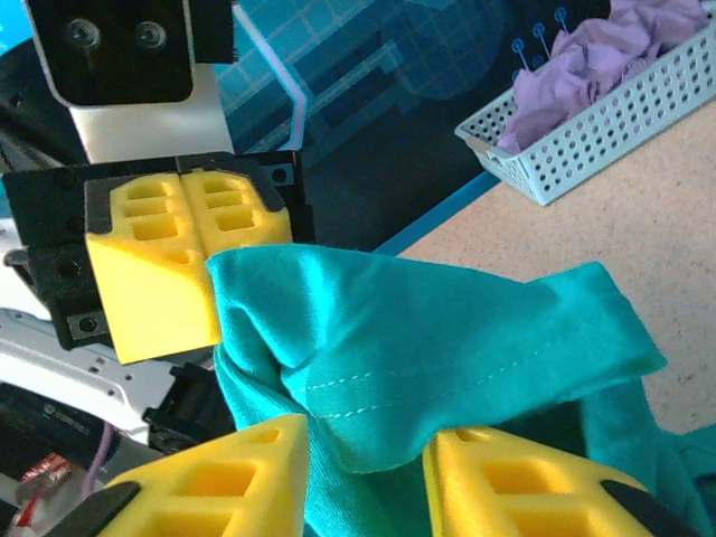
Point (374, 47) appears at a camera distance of 60.8 cm.
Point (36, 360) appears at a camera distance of 36.9 cm.
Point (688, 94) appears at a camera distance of 49.0 cm.
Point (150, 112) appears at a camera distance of 15.0 cm.
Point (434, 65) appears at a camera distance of 63.3 cm.
